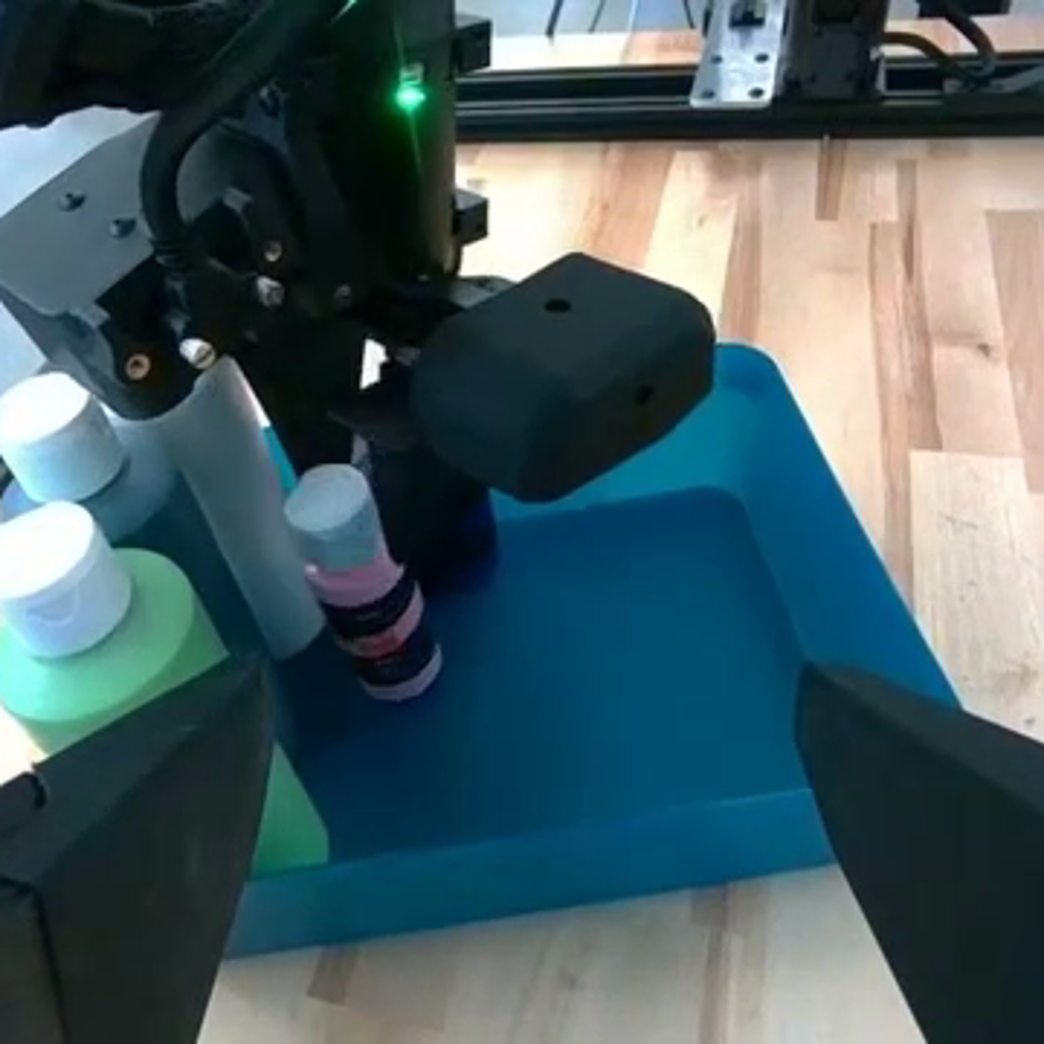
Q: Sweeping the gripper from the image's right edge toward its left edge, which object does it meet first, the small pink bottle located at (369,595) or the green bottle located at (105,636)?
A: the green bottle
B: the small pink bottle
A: B
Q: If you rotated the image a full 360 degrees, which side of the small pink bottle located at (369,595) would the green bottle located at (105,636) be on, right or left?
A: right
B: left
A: B
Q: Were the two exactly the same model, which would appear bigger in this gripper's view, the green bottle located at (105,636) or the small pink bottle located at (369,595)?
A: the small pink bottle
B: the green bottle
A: B
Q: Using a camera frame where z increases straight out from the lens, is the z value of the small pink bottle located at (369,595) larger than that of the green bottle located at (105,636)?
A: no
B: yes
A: B
